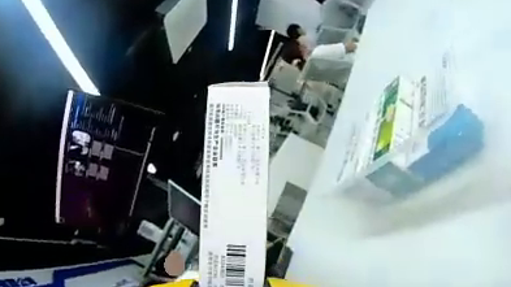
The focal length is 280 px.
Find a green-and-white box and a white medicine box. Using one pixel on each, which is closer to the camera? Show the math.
Green-and-white box: pixel (388, 118), depth ≈ 26.6 cm
White medicine box: pixel (235, 220), depth ≈ 11.2 cm
Compare the depths: 11.2 < 26.6
Answer: white medicine box
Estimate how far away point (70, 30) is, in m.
1.93
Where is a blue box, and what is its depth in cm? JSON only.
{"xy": [442, 142], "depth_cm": 17.8}
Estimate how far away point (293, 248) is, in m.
0.60
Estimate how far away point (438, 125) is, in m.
0.18
